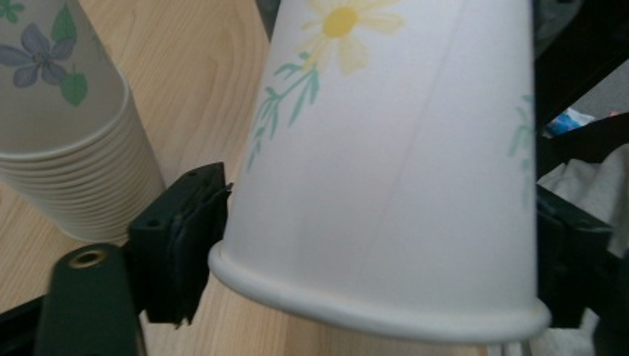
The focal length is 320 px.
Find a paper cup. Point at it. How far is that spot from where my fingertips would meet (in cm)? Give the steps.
Where the fingertips would meet: at (341, 199), depth ≈ 11.4 cm
Paper cup: at (379, 242), depth ≈ 5.5 cm
Forward = object depth - fingertip depth = 5.5 - 11.4 = -5.9 cm
Right of the fingertips ≈ 0.1 cm
Down from the fingertips ≈ 0.3 cm
Straight-line distance = sqrt(forward^2 + right^2 + down^2) = sqrt((-5.9)^2 + 0.1^2 + 0.3^2) = 5.9 cm
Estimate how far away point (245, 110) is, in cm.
29.8
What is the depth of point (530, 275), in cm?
6.0
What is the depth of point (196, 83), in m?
0.31
